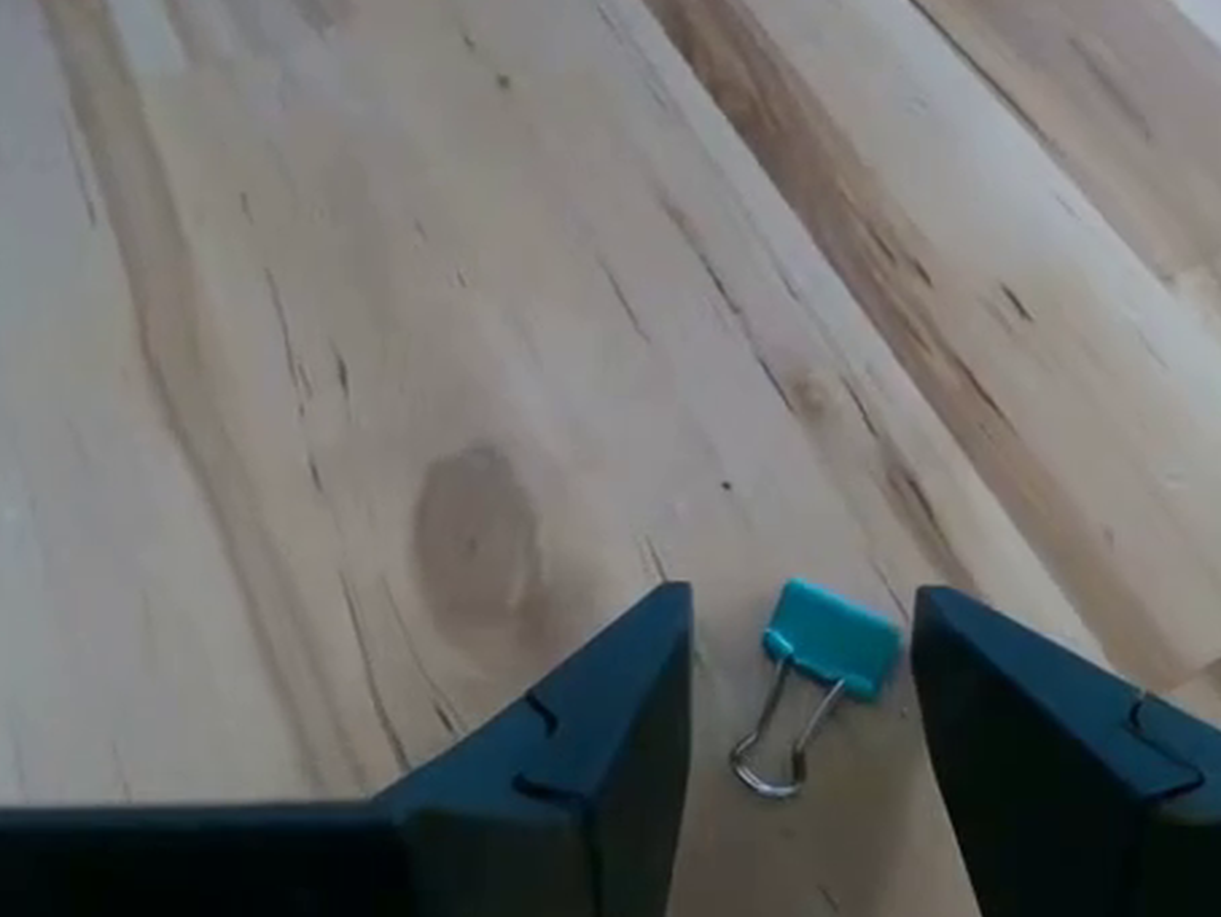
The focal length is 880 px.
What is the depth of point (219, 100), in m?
0.150
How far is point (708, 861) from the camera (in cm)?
10.1
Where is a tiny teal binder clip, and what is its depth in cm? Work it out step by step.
Position in the image: (832, 644)
Endpoints: (760, 795), (851, 603)
Span in the image = sqrt((851 - 760)^2 + (795 - 603)^2) = 212 px
Real span ≈ 2.6 cm
Depth = focal length * real span / span in the image = 880 * 2.6 / 212 = 10.8 cm
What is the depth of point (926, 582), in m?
0.115
